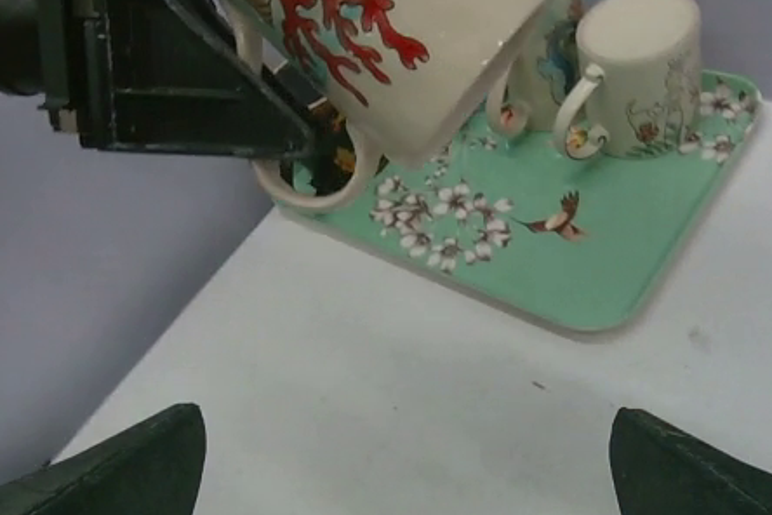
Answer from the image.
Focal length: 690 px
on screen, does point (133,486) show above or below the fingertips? below
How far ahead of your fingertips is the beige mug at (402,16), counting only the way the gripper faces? 15.6 cm
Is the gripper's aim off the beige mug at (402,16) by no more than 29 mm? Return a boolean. true
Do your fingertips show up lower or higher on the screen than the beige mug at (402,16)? lower
